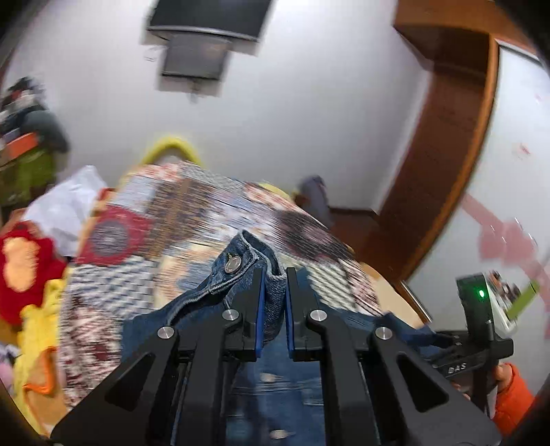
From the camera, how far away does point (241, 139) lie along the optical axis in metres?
1.400

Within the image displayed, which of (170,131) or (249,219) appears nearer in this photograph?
(249,219)

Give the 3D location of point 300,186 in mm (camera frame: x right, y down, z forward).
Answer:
(205, -286, 1714)

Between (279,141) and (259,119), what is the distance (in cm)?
24.0

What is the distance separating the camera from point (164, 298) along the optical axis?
351 millimetres

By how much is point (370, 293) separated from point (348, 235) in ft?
4.728

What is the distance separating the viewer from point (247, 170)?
5.127ft

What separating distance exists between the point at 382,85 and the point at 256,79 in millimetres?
1152

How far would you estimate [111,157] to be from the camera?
3.598 ft

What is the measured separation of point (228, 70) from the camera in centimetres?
107.4

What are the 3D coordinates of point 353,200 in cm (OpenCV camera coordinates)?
(83.0, -22.2, 214.5)

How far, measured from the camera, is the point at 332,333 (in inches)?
2.58

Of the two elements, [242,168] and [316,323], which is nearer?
[316,323]

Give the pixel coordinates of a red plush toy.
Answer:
(24, 268)

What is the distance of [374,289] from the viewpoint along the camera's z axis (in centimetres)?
49.6

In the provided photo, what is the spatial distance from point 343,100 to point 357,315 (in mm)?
1603

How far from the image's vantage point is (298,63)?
1.169 meters
